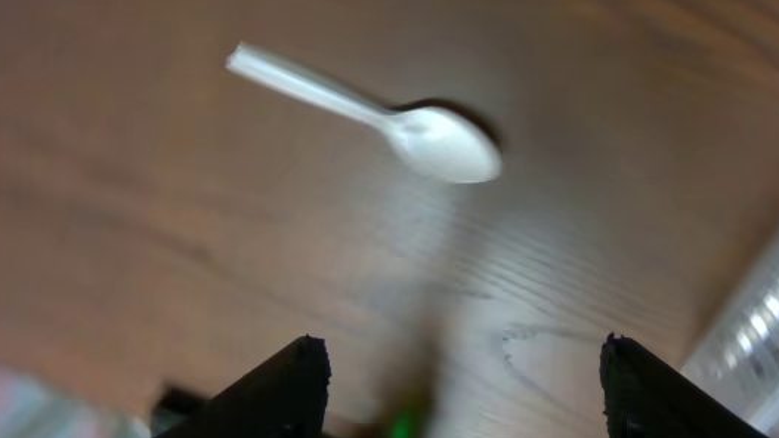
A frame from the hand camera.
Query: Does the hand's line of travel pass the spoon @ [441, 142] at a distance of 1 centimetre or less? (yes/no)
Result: No
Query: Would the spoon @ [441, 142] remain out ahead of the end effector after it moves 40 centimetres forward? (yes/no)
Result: No
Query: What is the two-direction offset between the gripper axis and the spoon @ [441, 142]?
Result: Left by 1.0 centimetres, down by 2.3 centimetres
